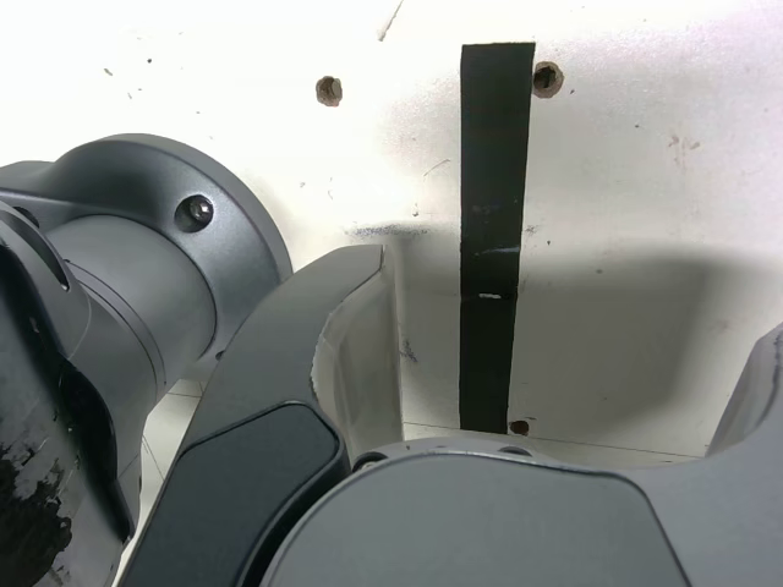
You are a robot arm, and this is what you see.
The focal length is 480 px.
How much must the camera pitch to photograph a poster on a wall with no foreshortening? 57°
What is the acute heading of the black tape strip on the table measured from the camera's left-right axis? 86°
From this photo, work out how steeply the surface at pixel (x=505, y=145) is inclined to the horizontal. 0°
